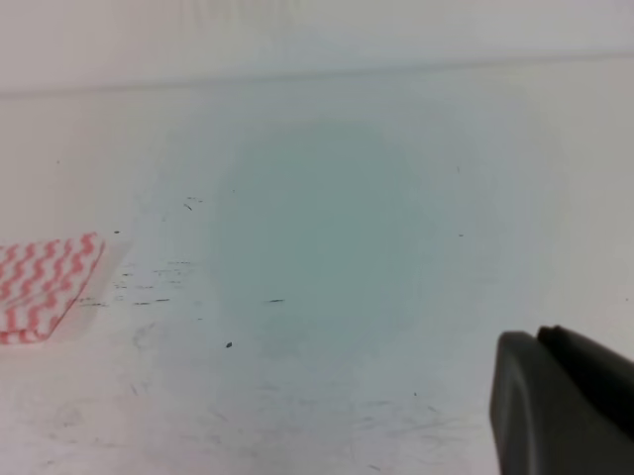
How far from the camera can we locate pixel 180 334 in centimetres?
34.6

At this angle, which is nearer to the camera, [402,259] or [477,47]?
[402,259]

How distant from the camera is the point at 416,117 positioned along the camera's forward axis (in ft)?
1.898

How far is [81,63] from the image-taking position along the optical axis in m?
0.700

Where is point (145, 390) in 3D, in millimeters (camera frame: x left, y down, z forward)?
(83, 70, 313)

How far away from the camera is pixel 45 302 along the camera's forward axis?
375mm

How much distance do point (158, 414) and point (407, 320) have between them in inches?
5.71

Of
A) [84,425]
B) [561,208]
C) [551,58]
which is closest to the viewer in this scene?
[84,425]

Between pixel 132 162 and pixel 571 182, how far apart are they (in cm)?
36.4

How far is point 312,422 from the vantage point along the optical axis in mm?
290

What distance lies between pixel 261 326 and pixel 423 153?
24.5 centimetres

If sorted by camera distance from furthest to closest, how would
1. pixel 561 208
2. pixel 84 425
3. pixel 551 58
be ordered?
1. pixel 551 58
2. pixel 561 208
3. pixel 84 425

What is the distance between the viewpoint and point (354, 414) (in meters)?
0.292

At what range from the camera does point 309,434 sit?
28.4 centimetres

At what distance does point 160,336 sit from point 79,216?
169 mm

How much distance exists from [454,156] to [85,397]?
0.344m

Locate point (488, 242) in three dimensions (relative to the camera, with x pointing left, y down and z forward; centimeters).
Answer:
(-12.2, -0.8, 40.2)

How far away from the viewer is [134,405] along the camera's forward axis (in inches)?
12.03

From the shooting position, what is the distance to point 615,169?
1.539 ft

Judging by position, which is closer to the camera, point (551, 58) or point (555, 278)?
point (555, 278)

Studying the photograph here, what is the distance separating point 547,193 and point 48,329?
13.89 inches

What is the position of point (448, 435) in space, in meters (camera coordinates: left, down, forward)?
(-0.065, 0.083, 0.279)

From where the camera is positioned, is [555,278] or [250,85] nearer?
[555,278]
